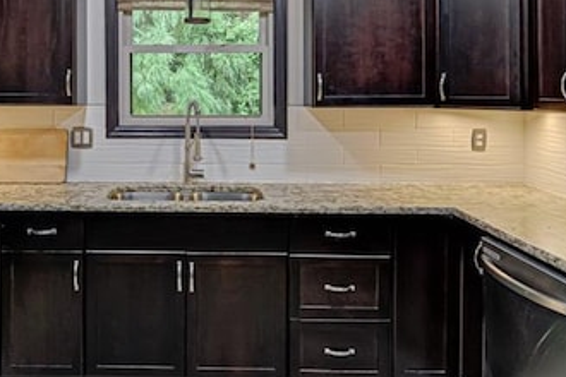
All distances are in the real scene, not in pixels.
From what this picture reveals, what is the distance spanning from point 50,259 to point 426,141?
1.98 meters

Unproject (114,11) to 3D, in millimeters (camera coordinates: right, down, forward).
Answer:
(-880, -926, 3538)

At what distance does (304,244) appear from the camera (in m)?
3.10

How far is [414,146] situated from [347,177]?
1.24ft

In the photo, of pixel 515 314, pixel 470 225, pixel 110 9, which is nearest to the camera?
pixel 515 314

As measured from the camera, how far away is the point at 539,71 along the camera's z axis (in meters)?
3.06

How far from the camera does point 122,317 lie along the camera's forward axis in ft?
10.0

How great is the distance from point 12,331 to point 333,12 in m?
2.05

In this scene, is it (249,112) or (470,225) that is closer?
(470,225)

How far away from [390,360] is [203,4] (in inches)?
77.0

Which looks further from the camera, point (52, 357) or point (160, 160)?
point (160, 160)

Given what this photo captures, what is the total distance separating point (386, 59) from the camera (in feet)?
11.0

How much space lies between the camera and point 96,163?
11.8ft

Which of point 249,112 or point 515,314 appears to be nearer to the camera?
point 515,314

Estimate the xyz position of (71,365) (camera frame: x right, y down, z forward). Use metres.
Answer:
(-0.92, 0.77, 3.05)

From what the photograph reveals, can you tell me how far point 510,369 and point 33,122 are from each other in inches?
96.6

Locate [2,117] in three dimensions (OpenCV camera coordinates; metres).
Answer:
(-1.46, -0.36, 3.51)

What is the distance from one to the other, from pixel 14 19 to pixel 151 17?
2.49 ft

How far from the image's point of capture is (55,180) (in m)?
3.49

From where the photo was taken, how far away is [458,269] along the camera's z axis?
311cm

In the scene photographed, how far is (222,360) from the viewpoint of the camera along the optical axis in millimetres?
3127

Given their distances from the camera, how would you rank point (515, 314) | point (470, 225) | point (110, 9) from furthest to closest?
point (110, 9), point (470, 225), point (515, 314)

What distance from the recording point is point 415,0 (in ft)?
11.0
